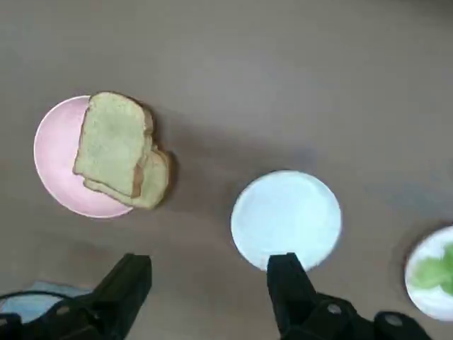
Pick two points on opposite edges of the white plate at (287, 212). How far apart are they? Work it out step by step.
Physical size ≈ 18.8 cm
Edge pixels: (231, 220), (340, 220)
Size in pixels = 340 - 231 = 109 px
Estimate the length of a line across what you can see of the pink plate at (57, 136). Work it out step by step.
Physical size ≈ 18.6 cm
Edge pixels: (53, 108), (95, 217)
Size in pixels = √((95 - 53)² + (217 - 108)²) = 117 px
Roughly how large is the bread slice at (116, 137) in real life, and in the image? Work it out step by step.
Physical size ≈ 14.1 cm
Edge pixels: (105, 184), (126, 97)
Size in pixels = √((126 - 105)² + (184 - 97)²) = 89 px
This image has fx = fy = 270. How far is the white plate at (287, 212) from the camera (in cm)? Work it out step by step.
Depth = focal length · physical size / size in pixels = 270 · 18.8 / 109 = 46.6 cm
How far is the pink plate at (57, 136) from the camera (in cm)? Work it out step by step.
Depth = focal length · physical size / size in pixels = 270 · 18.6 / 117 = 42.9 cm
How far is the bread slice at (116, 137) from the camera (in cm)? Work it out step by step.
Depth = focal length · physical size / size in pixels = 270 · 14.1 / 89 = 42.8 cm
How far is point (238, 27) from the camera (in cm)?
41.9
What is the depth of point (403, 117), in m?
0.442
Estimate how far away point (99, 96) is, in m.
0.399
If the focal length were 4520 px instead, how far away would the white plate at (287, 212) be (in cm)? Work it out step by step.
Depth = focal length · physical size / size in pixels = 4520 · 18.8 / 109 = 779.6 cm
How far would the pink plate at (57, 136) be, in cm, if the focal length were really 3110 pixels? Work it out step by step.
Depth = focal length · physical size / size in pixels = 3110 · 18.6 / 117 = 494.4 cm
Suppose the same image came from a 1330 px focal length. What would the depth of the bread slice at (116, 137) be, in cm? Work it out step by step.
Depth = focal length · physical size / size in pixels = 1330 · 14.1 / 89 = 210.7 cm
